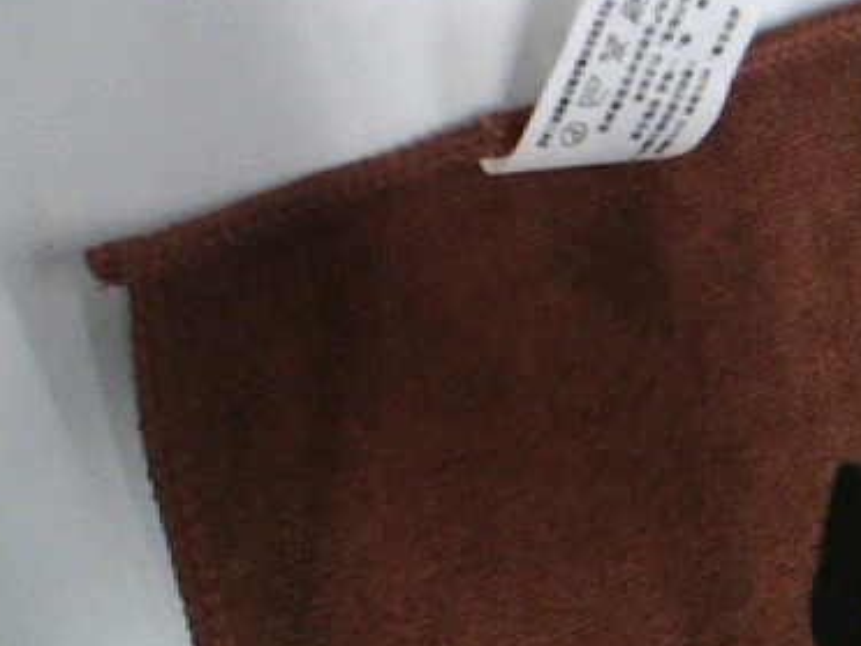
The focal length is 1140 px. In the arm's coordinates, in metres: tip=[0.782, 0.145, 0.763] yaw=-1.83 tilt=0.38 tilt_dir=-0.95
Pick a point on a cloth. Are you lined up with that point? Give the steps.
Cloth: pixel (494, 441)
Spot straight below the gripper: (324, 459)
Error right in the picture ≈ 0.024 m
Error up in the picture ≈ 0.001 m
Picture right, in the arm's axes = (cos(yaw), sin(yaw)) = (cos(-1.83), sin(-1.83)) = (-0.256, -0.967)
Picture up, in the arm's axes = (-sin(yaw), cos(yaw)) = (0.967, -0.256)
Move = error right * picture right + error up * picture up = 0.024 * (-0.256, -0.967) + 0.001 * (0.967, -0.256) = (-0.005, -0.023) m
Goal = tip + move = (0.782, 0.145) + (-0.005, -0.023) = (0.777, 0.122) m
Distance to move = sqrt((-0.005)^2 + (-0.023)^2) = 0.024 m
Lined up (within 0.02 m)? 0.024 >= 0.02, so no
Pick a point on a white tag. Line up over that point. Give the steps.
White tag: pixel (653, 47)
Spot straight below the gripper: (324, 459)
Error right in the picture ≈ 0.041 m
Error up in the picture ≈ 0.056 m
Picture right, in the arm's axes = (cos(yaw), sin(yaw)) = (cos(-1.83), sin(-1.83)) = (-0.256, -0.967)
Picture up, in the arm's axes = (-sin(yaw), cos(yaw)) = (0.967, -0.256)
Move = error right * picture right + error up * picture up = 0.041 * (-0.256, -0.967) + 0.056 * (0.967, -0.256) = (0.044, -0.054) m
Goal = tip + move = (0.782, 0.145) + (0.044, -0.054) = (0.826, 0.091) m
Distance to move = sqrt(0.044^2 + (-0.054)^2) = 0.070 m
Lined up before moving (within 0.02 m)? 0.070 >= 0.02, so no
